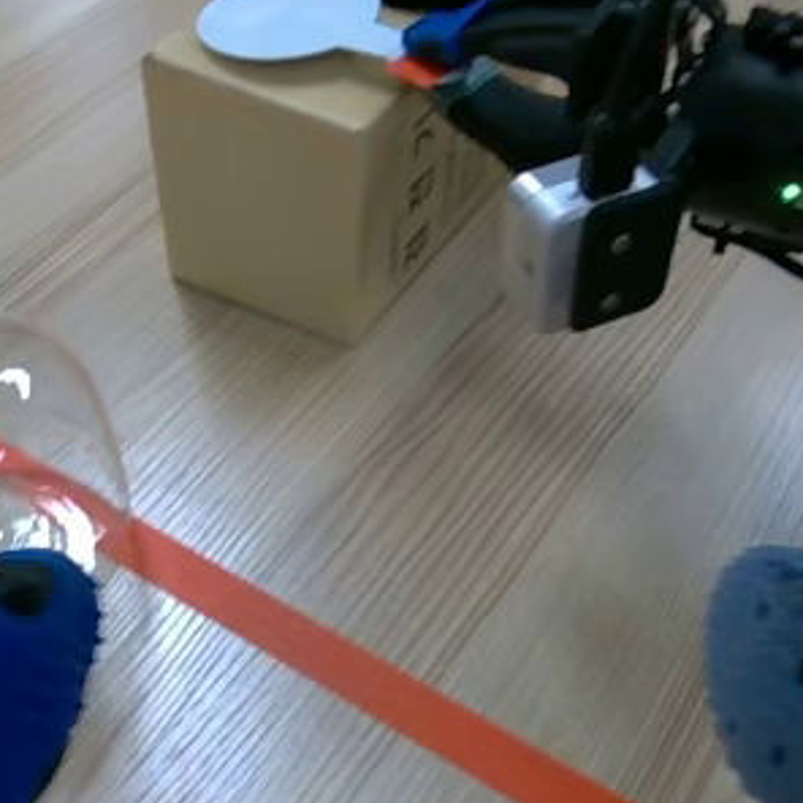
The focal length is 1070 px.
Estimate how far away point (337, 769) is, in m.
0.336
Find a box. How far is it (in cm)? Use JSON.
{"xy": [316, 177], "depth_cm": 39.3}
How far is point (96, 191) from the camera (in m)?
0.512
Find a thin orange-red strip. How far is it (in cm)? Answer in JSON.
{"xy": [465, 739], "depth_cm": 34.1}
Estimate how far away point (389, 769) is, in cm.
33.6
